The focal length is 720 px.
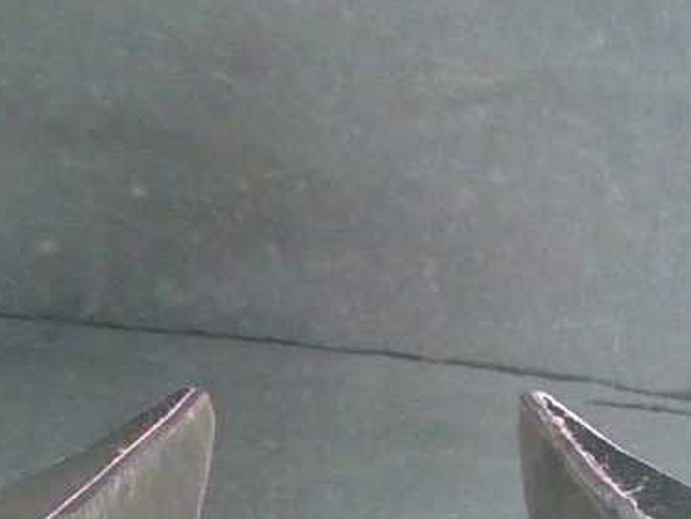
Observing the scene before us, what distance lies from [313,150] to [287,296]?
3.9cm

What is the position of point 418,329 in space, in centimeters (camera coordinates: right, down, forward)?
(2.2, 2.1, 21.2)

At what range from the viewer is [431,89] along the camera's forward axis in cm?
19.1

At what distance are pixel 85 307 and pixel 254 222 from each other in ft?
0.146

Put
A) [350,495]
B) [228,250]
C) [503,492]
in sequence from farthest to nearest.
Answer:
1. [503,492]
2. [350,495]
3. [228,250]

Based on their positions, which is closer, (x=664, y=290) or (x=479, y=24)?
(x=479, y=24)

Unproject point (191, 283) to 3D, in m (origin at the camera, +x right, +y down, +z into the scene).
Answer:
(-0.038, 0.006, 0.182)

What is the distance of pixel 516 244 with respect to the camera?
217mm

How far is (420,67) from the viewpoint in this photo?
0.188 meters

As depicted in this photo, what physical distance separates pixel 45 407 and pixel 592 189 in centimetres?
16.6

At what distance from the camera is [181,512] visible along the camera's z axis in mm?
125

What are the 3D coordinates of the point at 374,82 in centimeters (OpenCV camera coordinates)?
(0.8, -4.5, 18.5)

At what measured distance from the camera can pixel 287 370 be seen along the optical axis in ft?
0.651

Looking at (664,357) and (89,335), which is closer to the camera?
(89,335)

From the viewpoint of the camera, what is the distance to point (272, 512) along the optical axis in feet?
0.686

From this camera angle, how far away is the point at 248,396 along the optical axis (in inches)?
7.71

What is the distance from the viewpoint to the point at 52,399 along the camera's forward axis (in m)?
0.176

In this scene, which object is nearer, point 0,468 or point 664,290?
point 0,468

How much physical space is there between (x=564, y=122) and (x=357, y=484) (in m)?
0.126

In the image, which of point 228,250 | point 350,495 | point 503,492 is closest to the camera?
point 228,250

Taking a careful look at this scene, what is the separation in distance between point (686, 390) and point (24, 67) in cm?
24.8

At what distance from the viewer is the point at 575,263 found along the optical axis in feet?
0.749

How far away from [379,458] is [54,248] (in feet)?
0.367
